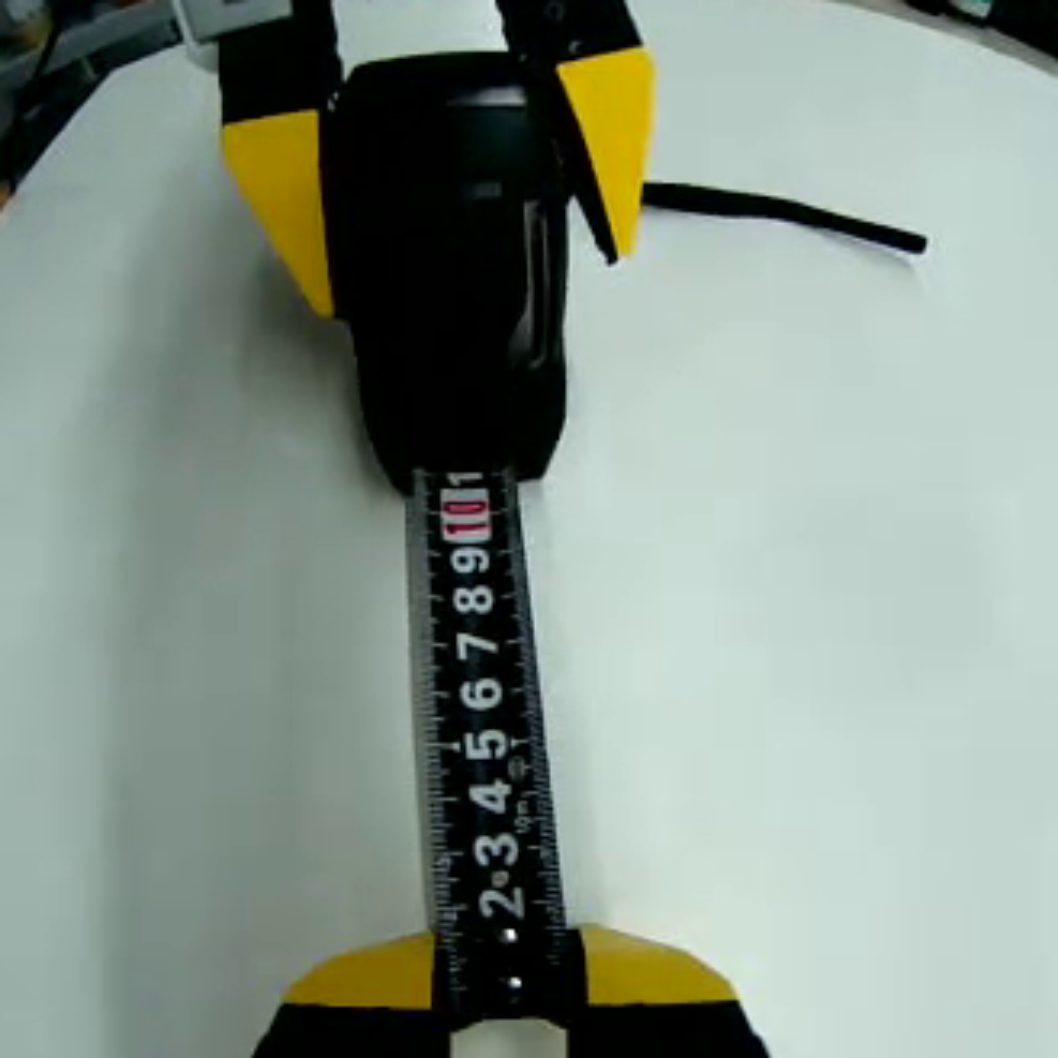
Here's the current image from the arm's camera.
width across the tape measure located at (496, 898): 2.3cm
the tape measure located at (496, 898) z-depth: 11.5cm
